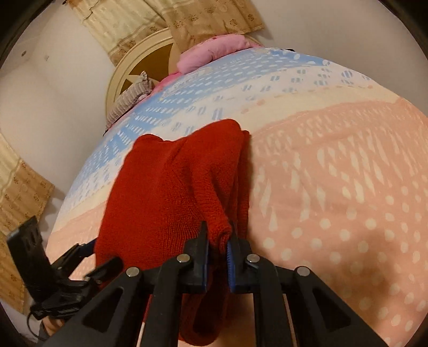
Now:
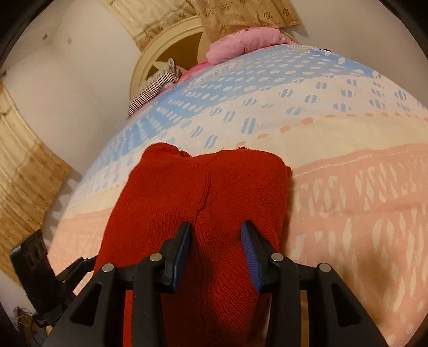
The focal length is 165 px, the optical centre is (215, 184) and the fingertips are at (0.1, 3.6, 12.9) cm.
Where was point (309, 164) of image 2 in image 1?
[262, 127]
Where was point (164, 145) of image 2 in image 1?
[151, 135]
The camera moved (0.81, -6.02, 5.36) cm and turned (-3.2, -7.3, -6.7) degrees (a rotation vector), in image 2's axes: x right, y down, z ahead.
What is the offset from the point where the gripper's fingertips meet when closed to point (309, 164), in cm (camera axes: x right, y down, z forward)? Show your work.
In image 1: (262, 127)
Lens distortion: too large to triangulate
Depth ≈ 13.9 cm
Right of the camera ≈ 9.1 cm
Down from the camera ≈ -1.9 cm
From the fingertips = (right, down, depth) − fingertips = (9.1, -1.9, 13.9) − (0.1, 3.6, 12.9) = (9.0, -5.5, 1.0) cm
Between the fingers? no
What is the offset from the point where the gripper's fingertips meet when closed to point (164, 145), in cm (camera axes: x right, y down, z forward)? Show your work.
In image 1: (151, 135)
Lens distortion: too large to triangulate
Depth ≈ 24.2 cm
Right of the camera ≈ -7.9 cm
Down from the camera ≈ -6.1 cm
From the fingertips = (right, down, depth) − fingertips = (-7.9, -6.1, 24.2) − (0.1, 3.6, 12.9) = (-8.0, -9.7, 11.3) cm
Between the fingers? no
